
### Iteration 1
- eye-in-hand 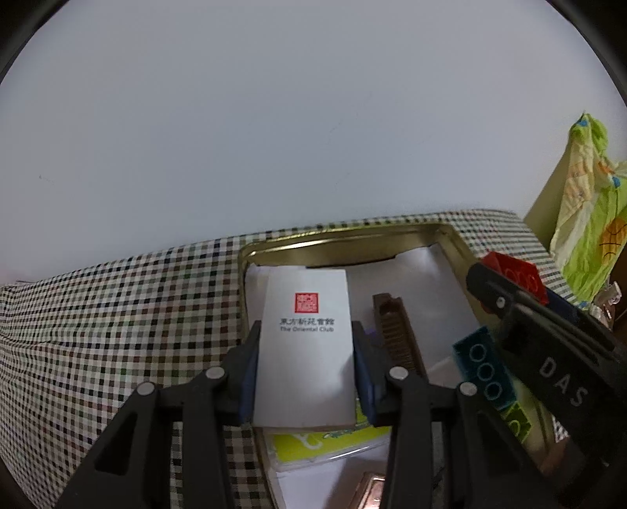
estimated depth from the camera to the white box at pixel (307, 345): 91 millimetres
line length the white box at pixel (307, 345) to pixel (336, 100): 213 millimetres
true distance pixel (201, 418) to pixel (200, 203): 226 millimetres

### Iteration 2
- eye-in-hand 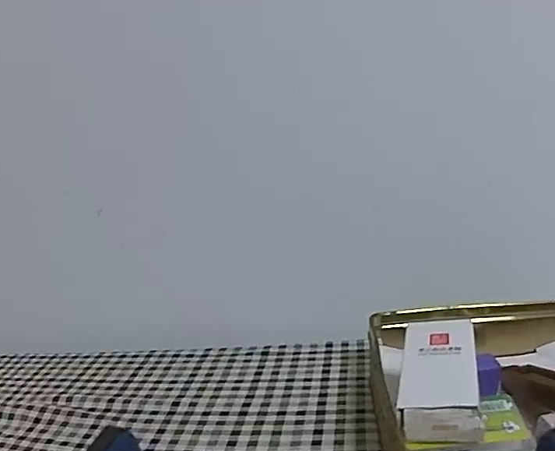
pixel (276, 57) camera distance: 381 millimetres
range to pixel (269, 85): 387 millimetres
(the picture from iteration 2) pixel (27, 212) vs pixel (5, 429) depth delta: 147 millimetres
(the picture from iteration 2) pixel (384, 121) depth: 385 millimetres
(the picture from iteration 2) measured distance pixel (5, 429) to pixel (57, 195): 220 millimetres
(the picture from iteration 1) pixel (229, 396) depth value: 69 millimetres
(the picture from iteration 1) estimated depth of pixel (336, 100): 188 millimetres
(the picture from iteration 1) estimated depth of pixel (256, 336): 97 millimetres
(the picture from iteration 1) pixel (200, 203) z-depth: 233 millimetres
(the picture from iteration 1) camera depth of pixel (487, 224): 285 millimetres
